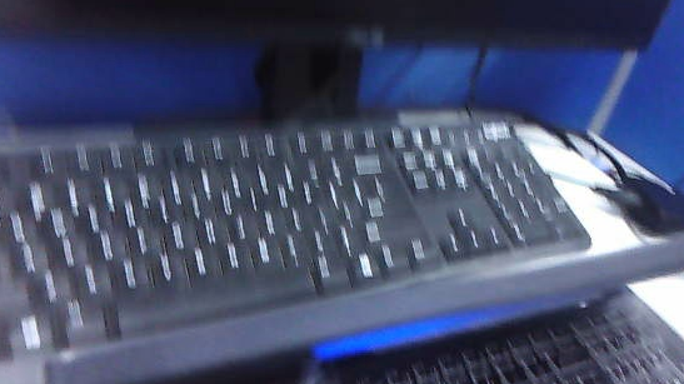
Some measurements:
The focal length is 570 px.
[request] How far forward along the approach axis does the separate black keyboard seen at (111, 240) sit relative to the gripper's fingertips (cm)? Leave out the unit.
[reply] 18.8
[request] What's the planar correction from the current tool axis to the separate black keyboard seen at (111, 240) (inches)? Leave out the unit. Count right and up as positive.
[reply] [-5.4, -5.3]
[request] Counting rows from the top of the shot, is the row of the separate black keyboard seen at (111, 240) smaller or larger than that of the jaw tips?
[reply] smaller
